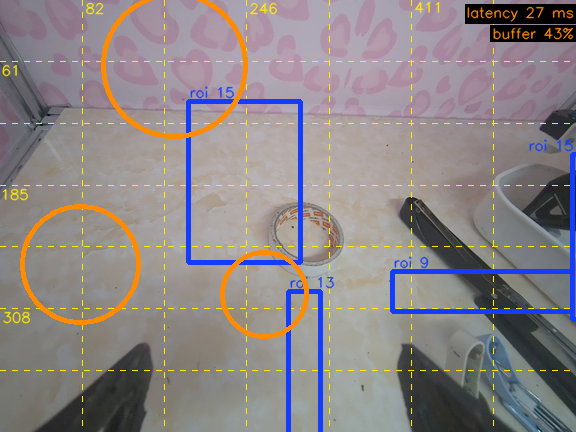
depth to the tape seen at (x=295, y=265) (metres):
0.284
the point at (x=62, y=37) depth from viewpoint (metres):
0.384
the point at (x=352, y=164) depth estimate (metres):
0.444
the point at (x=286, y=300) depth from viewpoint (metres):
0.278
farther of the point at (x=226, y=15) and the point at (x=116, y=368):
point at (x=226, y=15)
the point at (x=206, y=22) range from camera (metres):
0.409
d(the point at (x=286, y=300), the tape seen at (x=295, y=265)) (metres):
0.038
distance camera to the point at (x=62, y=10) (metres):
0.362
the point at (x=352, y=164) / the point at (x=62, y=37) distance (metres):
0.517
